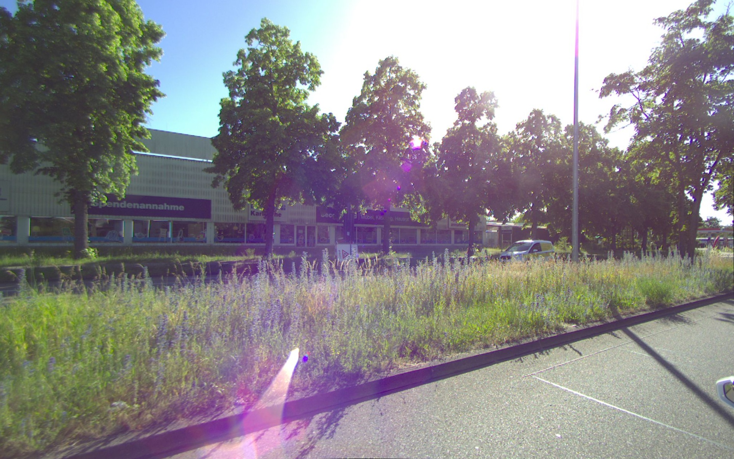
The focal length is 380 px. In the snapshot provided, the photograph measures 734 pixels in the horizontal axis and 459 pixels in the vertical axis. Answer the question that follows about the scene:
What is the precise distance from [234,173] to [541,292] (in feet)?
71.1

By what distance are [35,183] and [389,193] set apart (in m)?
24.3

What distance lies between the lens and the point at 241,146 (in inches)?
964

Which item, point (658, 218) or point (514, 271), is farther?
point (658, 218)

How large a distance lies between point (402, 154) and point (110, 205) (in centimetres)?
2224

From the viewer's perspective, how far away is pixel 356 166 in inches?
1102

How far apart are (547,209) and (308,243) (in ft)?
91.8

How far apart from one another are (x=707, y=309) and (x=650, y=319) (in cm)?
227

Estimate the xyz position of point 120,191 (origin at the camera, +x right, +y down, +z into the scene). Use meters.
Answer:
(-18.08, -2.84, 27.31)

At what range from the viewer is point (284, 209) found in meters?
34.3

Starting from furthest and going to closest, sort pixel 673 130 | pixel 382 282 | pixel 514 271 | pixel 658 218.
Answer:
pixel 658 218
pixel 673 130
pixel 514 271
pixel 382 282

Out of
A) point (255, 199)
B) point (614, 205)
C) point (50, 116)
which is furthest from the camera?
point (614, 205)

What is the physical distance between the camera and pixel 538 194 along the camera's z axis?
36969mm

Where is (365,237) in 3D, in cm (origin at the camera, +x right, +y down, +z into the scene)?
(-43, 51, 3979)

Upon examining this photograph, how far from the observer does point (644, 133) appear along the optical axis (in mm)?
17079

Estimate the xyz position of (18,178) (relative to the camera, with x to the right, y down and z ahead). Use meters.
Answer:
(-22.58, -3.31, 24.18)

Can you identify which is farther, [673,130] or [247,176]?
[247,176]

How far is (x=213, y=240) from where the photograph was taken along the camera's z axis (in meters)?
31.0

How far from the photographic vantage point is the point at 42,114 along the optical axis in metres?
16.6

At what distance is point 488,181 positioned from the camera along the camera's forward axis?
31.5m

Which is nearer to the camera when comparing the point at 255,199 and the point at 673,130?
the point at 673,130

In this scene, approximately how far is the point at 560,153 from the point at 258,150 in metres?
31.6

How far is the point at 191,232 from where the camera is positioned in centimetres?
3028
